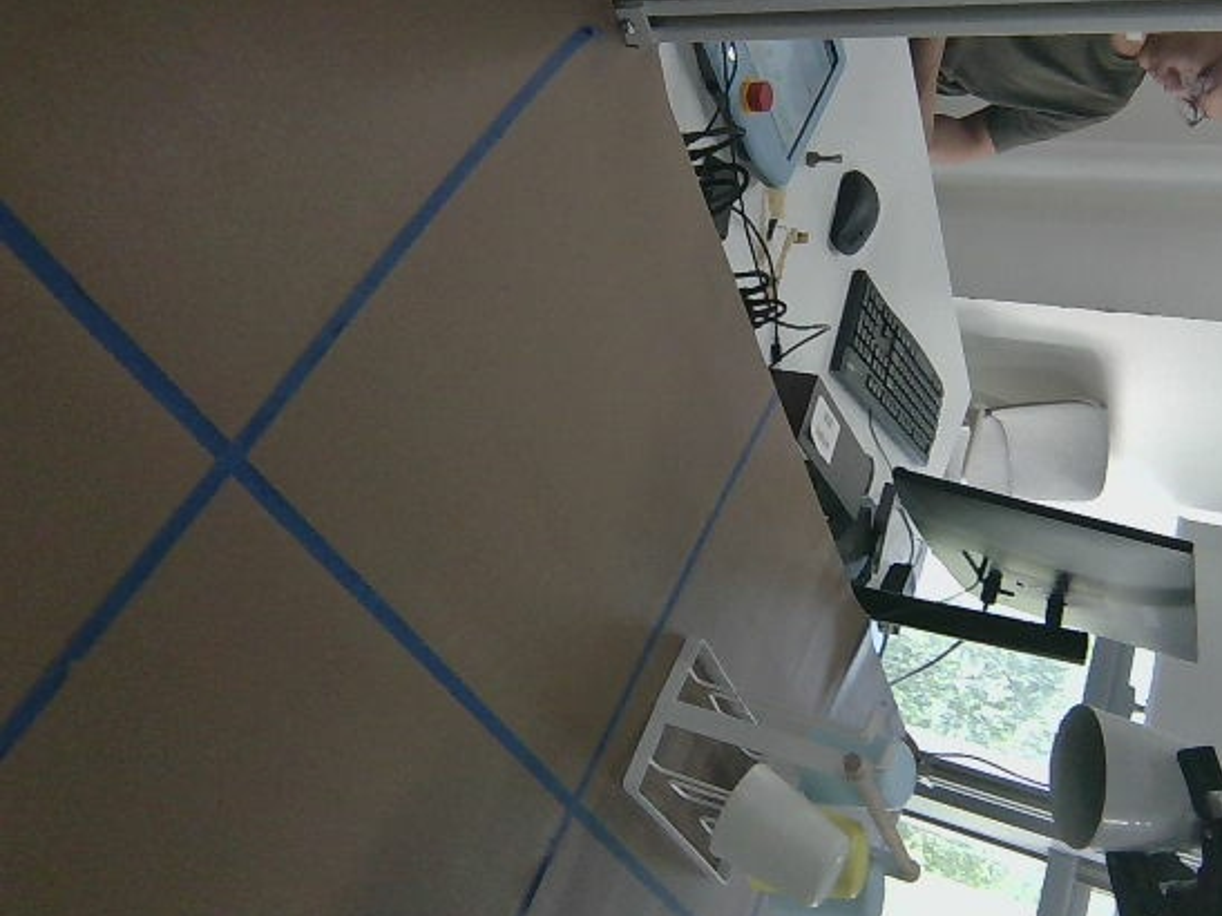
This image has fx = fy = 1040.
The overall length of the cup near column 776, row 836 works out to 9.2 centimetres.
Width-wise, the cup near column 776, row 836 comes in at 6.4 centimetres.
